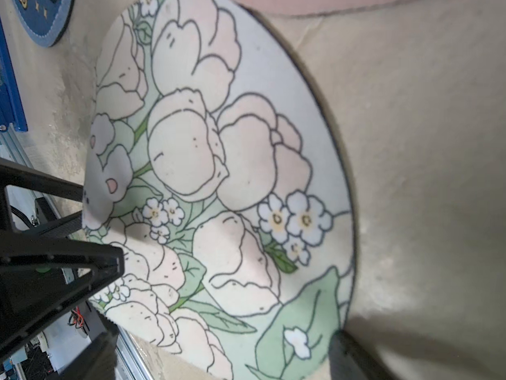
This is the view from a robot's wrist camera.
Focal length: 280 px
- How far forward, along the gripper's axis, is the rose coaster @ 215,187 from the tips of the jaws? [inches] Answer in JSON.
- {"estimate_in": 1.8}
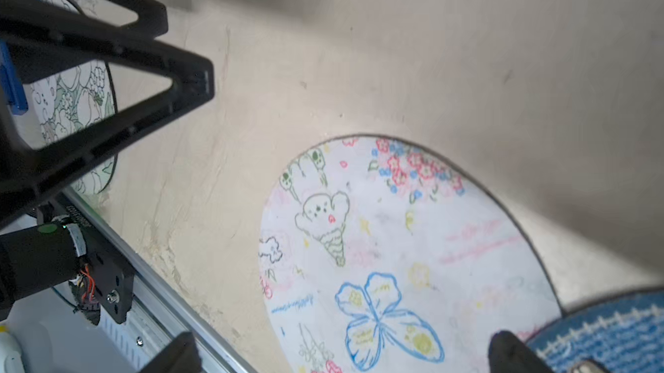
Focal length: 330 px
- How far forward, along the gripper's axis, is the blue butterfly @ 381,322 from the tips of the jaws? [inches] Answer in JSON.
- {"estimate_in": 2.6}
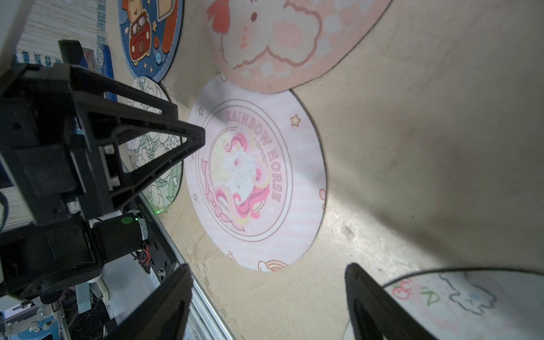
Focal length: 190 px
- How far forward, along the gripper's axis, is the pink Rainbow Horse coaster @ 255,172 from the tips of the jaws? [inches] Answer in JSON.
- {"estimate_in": 3.7}
